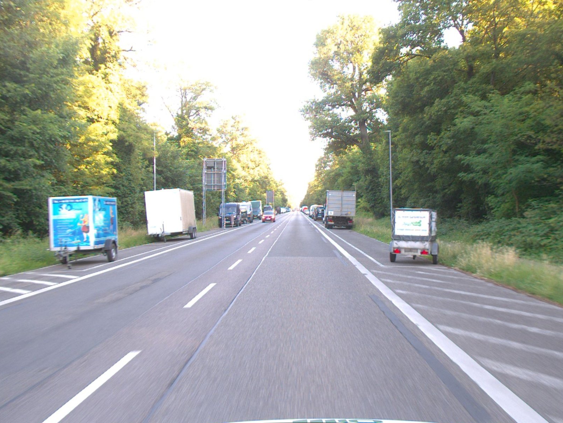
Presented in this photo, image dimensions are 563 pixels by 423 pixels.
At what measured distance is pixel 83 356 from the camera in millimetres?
6304

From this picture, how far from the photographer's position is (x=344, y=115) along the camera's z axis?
69347mm

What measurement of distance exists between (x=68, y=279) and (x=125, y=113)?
34430mm

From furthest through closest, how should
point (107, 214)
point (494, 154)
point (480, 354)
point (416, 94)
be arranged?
1. point (416, 94)
2. point (494, 154)
3. point (107, 214)
4. point (480, 354)

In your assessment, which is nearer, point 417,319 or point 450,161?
point 417,319

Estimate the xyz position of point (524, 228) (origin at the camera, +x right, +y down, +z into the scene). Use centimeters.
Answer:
(971, 65, 2231)

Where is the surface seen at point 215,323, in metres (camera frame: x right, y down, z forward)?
(-0.92, 1.49, 7.99)

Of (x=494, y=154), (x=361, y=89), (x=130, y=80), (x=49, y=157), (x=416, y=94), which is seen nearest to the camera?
(x=494, y=154)

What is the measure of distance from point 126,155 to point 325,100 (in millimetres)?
33956

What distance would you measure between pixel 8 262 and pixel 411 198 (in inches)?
1554

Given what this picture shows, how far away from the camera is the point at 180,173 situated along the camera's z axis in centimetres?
5677

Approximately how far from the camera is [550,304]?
32.1 feet

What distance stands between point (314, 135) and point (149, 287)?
190ft

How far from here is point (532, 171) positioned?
85.2ft

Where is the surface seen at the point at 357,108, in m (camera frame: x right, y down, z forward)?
(9.52, -12.27, 70.35)

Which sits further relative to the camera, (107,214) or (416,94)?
(416,94)

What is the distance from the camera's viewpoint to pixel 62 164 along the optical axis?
3147 centimetres

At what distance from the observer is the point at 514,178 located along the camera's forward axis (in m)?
24.8

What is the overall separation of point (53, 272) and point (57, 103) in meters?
14.6

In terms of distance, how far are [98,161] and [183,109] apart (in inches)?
1638

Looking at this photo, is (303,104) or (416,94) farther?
(303,104)

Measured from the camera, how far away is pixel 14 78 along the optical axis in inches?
1117

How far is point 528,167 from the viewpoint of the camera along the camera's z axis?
23087 millimetres
